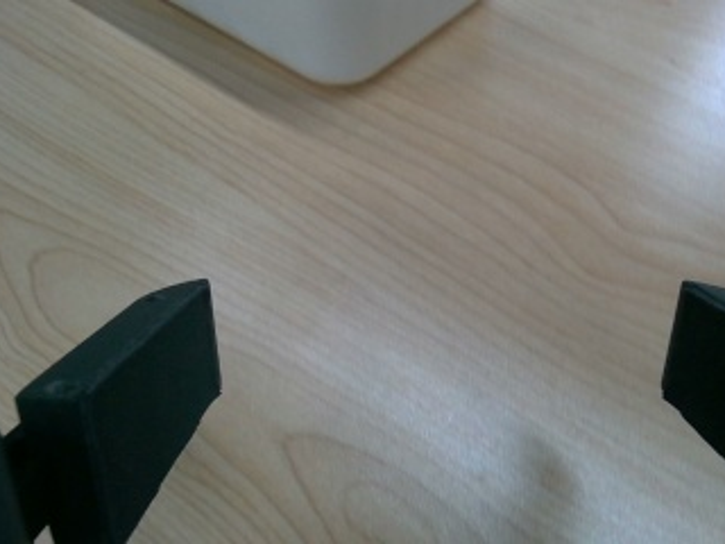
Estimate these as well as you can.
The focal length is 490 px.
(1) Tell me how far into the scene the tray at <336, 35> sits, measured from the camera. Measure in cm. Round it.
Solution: Around 17 cm
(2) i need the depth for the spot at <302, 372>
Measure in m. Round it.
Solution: Around 0.14 m
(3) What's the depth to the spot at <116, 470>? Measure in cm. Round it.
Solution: Around 6 cm
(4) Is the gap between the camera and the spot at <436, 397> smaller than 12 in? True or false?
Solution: True
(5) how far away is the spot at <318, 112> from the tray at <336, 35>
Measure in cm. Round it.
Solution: Around 3 cm
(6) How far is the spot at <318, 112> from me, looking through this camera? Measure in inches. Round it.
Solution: Around 8 in
